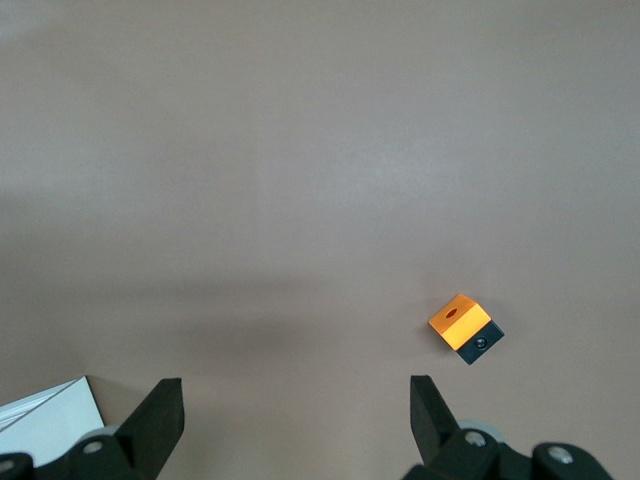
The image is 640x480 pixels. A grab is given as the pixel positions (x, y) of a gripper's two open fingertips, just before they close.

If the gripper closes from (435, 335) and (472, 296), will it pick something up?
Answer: Yes

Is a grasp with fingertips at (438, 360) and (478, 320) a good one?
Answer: No

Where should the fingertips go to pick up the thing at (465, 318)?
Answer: [[444, 348], [488, 309]]

